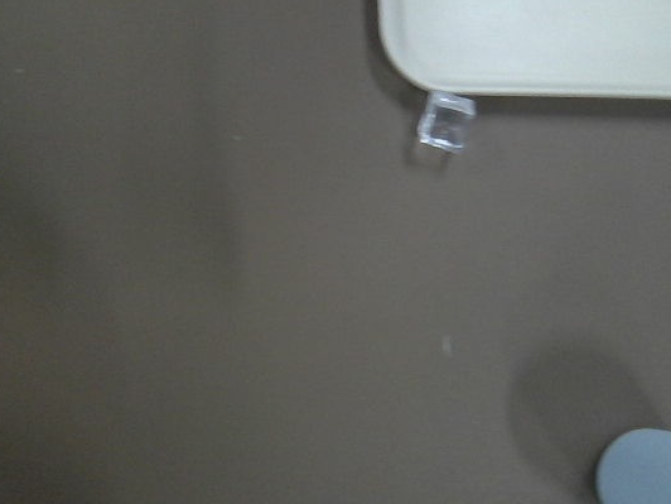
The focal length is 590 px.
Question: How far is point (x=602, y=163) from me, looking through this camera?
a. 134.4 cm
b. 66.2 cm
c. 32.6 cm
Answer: c

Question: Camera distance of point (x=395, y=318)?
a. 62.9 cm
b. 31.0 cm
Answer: b

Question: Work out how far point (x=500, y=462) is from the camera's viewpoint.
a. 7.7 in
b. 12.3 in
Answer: b

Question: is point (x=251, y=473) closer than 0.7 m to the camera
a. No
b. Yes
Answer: b

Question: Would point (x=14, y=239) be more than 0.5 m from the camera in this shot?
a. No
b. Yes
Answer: a

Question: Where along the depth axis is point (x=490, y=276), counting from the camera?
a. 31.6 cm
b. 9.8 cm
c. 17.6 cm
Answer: a

